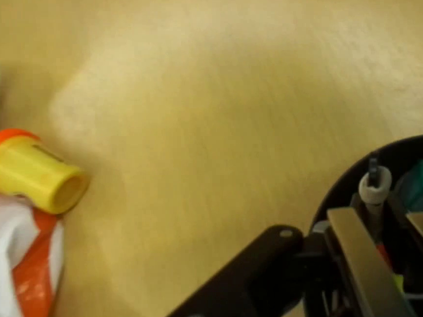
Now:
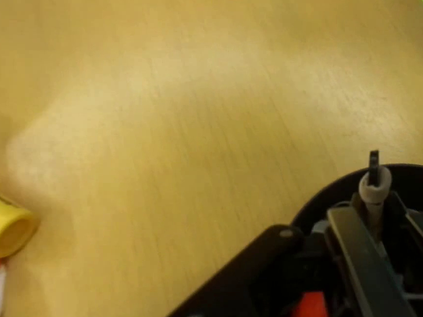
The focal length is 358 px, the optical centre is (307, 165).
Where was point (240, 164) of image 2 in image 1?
[287, 121]
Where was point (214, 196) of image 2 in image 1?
[262, 154]
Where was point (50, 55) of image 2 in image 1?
[83, 6]
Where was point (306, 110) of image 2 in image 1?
[355, 63]
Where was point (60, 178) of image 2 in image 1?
[106, 135]
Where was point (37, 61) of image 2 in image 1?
[71, 12]
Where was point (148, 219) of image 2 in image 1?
[196, 177]
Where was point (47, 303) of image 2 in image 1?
[104, 257]
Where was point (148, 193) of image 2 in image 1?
[194, 151]
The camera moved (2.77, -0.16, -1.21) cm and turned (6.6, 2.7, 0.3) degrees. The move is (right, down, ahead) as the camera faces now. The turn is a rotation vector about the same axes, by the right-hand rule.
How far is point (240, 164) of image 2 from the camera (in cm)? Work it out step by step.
Match in image 1: (287, 121)
Lens distortion: small
Corrected for the turn = (287, 121) rotated by (-6.6, -2.7, -0.3) degrees = (270, 163)
Parallax in x = 270 - 240 = 30 px
Pixels from centre = 270 - 307 = -37 px
Depth = (focal length * move right - pixels from centre * move ahead) / parallax = (358 * 2.77 - (-37) * (-1.21)) / 30 = (991.66 - 44.77) / 30 = 946.89 / 30 = 31.6 cm
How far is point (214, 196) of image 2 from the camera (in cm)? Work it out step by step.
Match in image 1: (262, 154)
Lens distortion: small
Corrected for the turn = (262, 154) rotated by (-6.6, -2.7, -0.3) degrees = (245, 196)
Parallax in x = 245 - 214 = 31 px
Pixels from centre = 245 - 307 = -62 px
Depth = (focal length * move right - pixels from centre * move ahead) / parallax = (358 * 2.77 - (-62) * (-1.21)) / 31 = (991.66 - 75.02) / 31 = 916.64 / 31 = 29.6 cm
